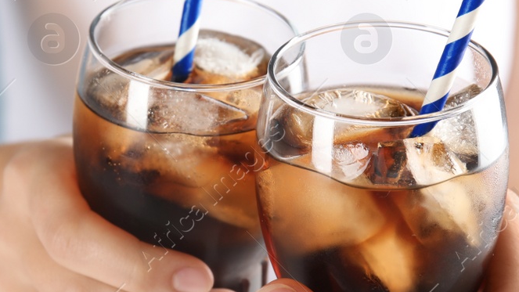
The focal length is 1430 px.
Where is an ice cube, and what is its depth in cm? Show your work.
Location: (316, 210)
Opposite edges: (260, 194), (383, 227)
Span in the image = sqrt((383 - 260)**2 + (227 - 194)**2) = 127 px
Physical span ~ 4.0 cm
Distance from the camera = focal length * physical span / span in the image = 1430 * 4.0 / 127 = 45.0 cm
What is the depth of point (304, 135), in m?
0.44
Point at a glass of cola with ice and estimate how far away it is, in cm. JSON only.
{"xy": [380, 206], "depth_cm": 44.1}
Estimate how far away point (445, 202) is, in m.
0.44
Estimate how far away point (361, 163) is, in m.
0.44
